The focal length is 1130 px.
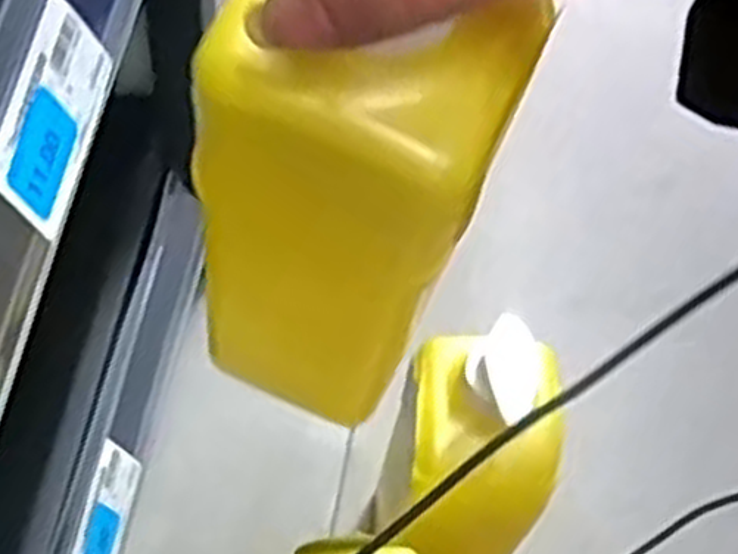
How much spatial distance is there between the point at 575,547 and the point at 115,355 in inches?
12.99

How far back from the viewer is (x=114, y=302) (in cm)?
63.0

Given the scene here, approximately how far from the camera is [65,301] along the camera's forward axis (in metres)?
0.613

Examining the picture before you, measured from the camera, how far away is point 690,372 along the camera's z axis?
2.635 feet

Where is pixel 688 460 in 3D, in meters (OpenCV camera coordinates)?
(0.220, 0.128, 0.790)

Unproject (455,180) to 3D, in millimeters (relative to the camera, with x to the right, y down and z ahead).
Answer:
(20, -22, 269)

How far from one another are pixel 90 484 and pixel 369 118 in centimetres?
40.5

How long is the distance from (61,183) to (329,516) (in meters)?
0.412

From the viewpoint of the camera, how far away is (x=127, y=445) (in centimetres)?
62.9

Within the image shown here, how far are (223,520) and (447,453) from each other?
0.245 m

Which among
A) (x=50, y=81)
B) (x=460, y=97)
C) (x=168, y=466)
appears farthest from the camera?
(x=168, y=466)

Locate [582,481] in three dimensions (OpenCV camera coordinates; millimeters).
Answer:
(144, 138, 766)

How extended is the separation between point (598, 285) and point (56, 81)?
0.549 meters

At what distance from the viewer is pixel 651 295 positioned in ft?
2.794

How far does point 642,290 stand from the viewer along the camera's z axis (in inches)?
33.57

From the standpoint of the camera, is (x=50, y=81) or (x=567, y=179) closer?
(x=50, y=81)

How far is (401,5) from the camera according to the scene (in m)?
0.223

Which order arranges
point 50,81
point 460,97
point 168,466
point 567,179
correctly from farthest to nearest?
point 567,179, point 168,466, point 50,81, point 460,97

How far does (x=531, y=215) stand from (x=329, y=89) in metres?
0.609

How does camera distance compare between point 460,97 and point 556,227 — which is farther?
point 556,227

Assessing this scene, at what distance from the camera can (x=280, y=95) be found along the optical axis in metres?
0.261

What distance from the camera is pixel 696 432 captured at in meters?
0.797
